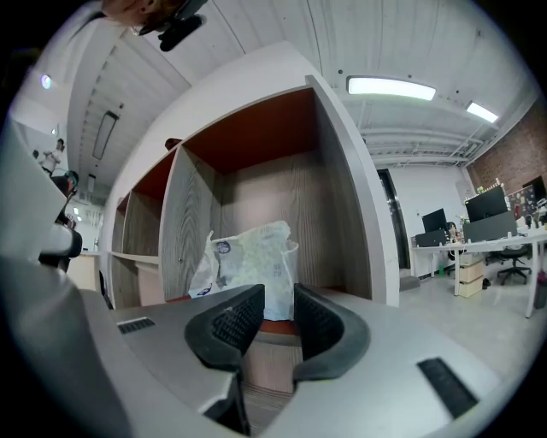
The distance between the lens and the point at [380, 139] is 1895 millimetres.
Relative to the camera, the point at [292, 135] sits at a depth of 214 millimetres.
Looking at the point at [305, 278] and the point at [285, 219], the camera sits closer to the point at [305, 278].
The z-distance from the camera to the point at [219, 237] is 284 millimetres.
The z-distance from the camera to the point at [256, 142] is 225 millimetres.
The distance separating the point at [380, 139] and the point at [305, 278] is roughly 3115 millimetres.
